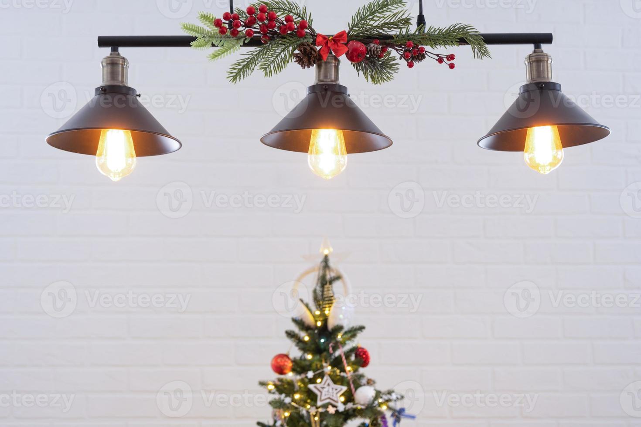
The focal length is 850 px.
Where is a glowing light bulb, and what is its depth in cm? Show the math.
Position in the image: (115, 154)
Edges: (114, 129), (116, 181)
Apparent size = √((116 − 114)² + (181 − 129)²) = 52 px
Physical size ≈ 8.8 cm
Distance from the camera = focal length × physical size / apparent size = 850 × 8.8 / 52 = 143.8 cm
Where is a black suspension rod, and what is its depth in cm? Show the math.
Position in the image: (255, 42)
Edges: (98, 42), (550, 36)
Apparent size = √((550 − 98)² + (42 − 36)²) = 452 px
Physical size ≈ 76.9 cm
Distance from the camera = focal length × physical size / apparent size = 850 × 76.9 / 452 = 144.6 cm
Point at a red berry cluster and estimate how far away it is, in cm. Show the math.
Position in the image: (260, 24)
Edges: (213, 22), (308, 26)
Apparent size = √((308 − 213)² + (26 − 22)²) = 95 px
Physical size ≈ 15.2 cm
Distance from the camera = focal length × physical size / apparent size = 850 × 15.2 / 95 = 136.0 cm
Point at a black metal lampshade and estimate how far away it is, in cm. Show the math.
Position in the image: (113, 117)
Edges: (47, 136), (179, 141)
Apparent size = √((179 − 47)² + (141 − 136)²) = 132 px
Physical size ≈ 21.6 cm
Distance from the camera = focal length × physical size / apparent size = 850 × 21.6 / 132 = 139.1 cm
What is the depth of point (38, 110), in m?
2.145
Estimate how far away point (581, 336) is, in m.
2.148
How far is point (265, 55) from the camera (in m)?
1.384
